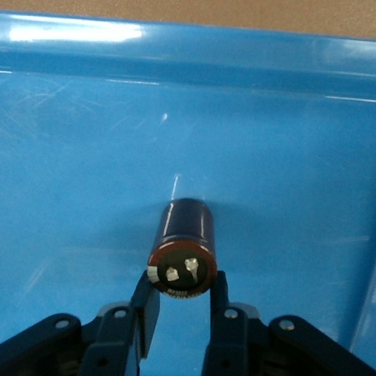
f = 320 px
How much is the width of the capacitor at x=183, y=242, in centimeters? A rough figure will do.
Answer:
3 cm or so.
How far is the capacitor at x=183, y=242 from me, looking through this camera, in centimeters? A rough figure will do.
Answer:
Roughly 13 cm.
